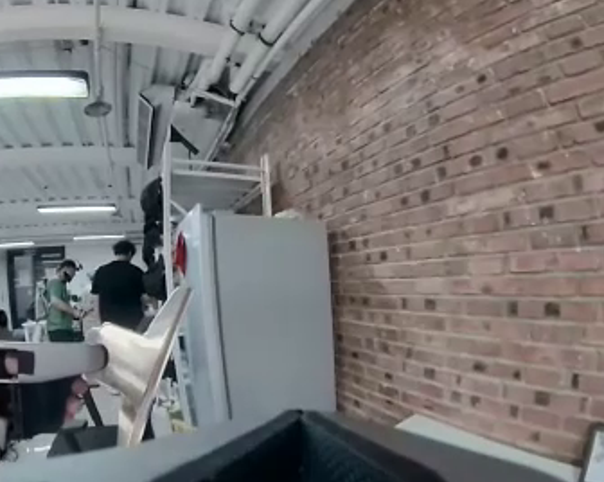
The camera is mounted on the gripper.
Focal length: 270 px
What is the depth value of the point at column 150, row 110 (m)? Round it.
The depth is 1.90 metres.
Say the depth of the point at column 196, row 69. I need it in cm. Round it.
The depth is 195 centimetres.
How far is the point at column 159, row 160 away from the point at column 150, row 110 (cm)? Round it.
It's about 99 centimetres.
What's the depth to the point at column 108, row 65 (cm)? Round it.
167 centimetres or so.
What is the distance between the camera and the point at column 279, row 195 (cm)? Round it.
168 centimetres.
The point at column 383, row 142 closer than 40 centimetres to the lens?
Nope
